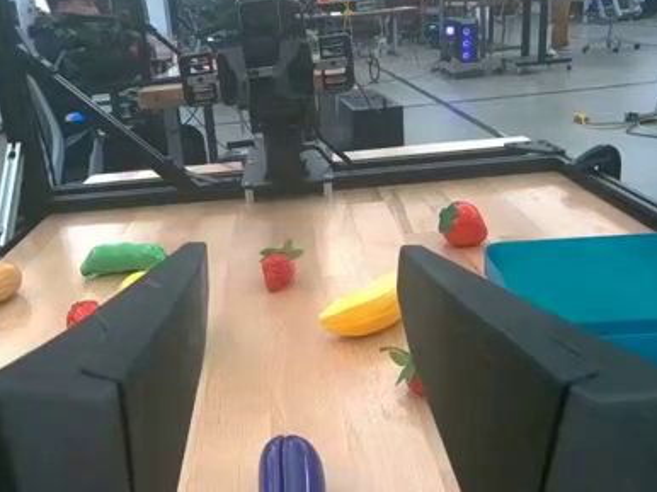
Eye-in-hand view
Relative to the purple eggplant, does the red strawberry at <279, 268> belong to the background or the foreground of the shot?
the background
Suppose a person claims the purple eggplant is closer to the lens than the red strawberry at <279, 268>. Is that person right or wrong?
right
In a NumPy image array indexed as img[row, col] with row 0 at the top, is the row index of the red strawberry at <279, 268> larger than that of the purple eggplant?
no
